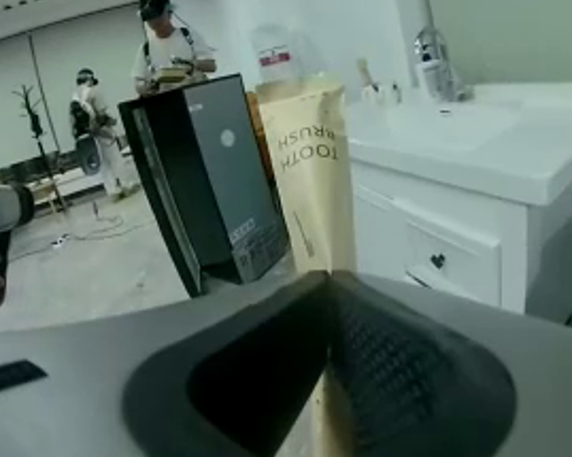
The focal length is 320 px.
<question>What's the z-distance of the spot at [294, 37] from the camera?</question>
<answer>Maybe 69.4 inches.</answer>
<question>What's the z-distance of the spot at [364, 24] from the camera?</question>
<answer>Maybe 45.7 inches.</answer>
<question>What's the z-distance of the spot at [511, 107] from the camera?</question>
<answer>Maybe 26.7 inches.</answer>
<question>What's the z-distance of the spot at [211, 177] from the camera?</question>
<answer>Maybe 56.8 inches.</answer>
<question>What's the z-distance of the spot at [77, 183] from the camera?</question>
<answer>Maybe 153.7 inches.</answer>
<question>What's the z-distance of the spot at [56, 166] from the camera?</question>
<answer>Maybe 152.7 inches.</answer>
